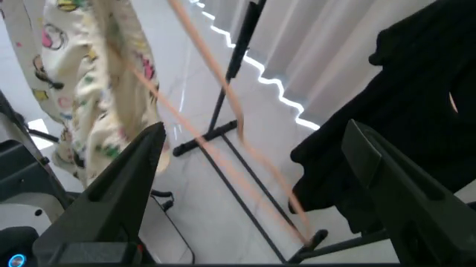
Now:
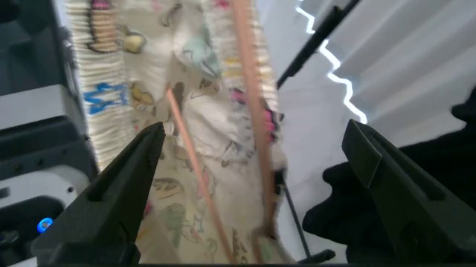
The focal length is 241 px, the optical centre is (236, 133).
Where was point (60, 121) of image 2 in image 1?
[8, 148]
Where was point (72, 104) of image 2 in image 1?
[17, 129]
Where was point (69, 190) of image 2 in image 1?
[37, 214]
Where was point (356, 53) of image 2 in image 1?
[276, 53]
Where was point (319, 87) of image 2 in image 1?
[255, 91]
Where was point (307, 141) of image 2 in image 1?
[260, 140]
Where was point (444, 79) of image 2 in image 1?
[348, 54]
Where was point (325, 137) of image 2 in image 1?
[275, 132]
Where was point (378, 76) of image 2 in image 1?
[299, 67]
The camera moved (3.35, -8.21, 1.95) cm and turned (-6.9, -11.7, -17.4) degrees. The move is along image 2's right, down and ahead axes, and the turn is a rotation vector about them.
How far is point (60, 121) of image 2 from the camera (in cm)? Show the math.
Match in image 1: (8, 148)
Lens distortion: small
Without the rotation = (8, 148) rotated by (6.9, 11.7, 17.4) degrees = (93, 66)
Parallax in y = 66 − 121 = -55 px
Pixels from centre = 66 − 133 = -67 px
Depth = (focal length × move down − pixels from centre × move ahead) / parallax = (241 × (-8.21) − (-67) × 1.95) / (-55) = (-1978.61 − (-130.65)) / (-55) = -1847.96 / (-55) = 33.6 cm
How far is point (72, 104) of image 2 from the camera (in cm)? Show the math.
Match in image 1: (17, 129)
Lens distortion: small
Without the rotation = (17, 129) rotated by (6.9, 11.7, 17.4) degrees = (103, 52)
Parallax in y = 52 − 104 = -52 px
Pixels from centre = 52 − 133 = -81 px
Depth = (focal length × move down − pixels from centre × move ahead) / parallax = (241 × (-8.21) − (-81) × 1.95) / (-52) = (-1978.61 − (-157.95)) / (-52) = -1820.66 / (-52) = 35.0 cm
